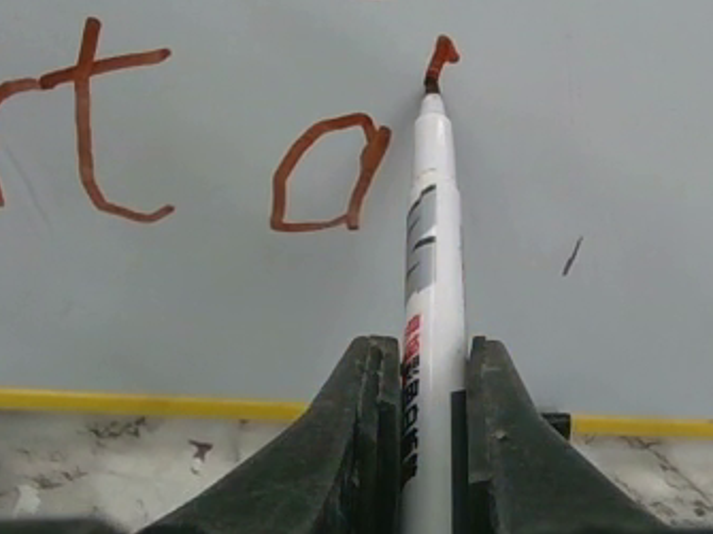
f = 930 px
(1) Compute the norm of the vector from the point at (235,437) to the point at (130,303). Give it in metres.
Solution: 0.060 metres
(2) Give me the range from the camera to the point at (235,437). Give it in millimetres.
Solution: 272 millimetres
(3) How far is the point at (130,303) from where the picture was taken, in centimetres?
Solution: 23.2 centimetres
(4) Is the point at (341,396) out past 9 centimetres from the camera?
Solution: yes
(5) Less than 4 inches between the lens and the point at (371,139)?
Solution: no
